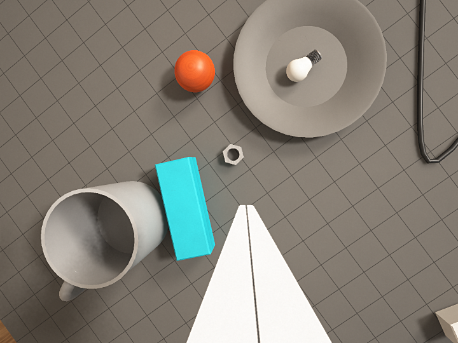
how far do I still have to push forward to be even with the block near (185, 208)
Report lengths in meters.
Approximately 0.111 meters
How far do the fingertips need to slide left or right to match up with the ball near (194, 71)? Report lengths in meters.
Left by 0.037 meters
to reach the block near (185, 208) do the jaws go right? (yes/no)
No
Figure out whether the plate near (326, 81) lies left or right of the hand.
Right
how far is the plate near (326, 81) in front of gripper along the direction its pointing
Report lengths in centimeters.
Approximately 20.5 centimeters
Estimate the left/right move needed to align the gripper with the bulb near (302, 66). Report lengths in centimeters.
Right by 6.5 centimeters
